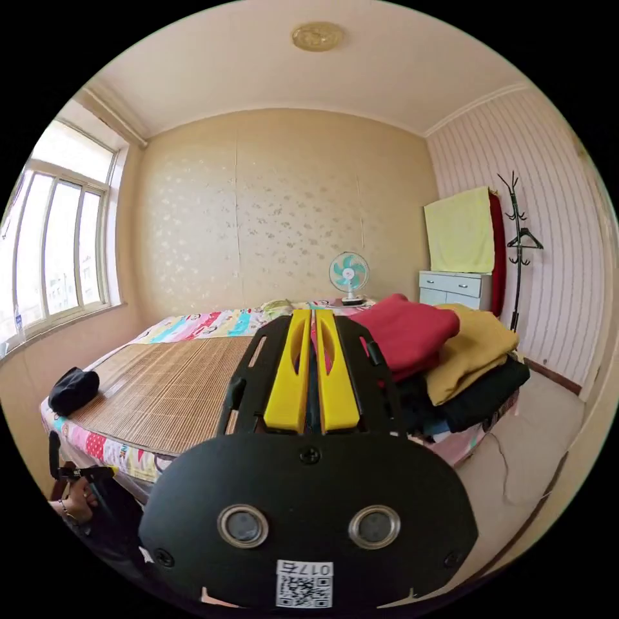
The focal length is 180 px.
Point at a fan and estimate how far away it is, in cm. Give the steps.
Pixel: (349, 271)
Endpoints: (330, 278), (367, 278)
Apparent size = 367 - 330 = 37 px
Actual size ≈ 38.4 cm
Depth = focal length × actual size / apparent size = 180 × 38.4 / 37 = 186.8 cm
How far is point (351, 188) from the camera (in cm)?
184.7
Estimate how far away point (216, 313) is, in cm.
193.5
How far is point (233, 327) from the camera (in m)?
1.455
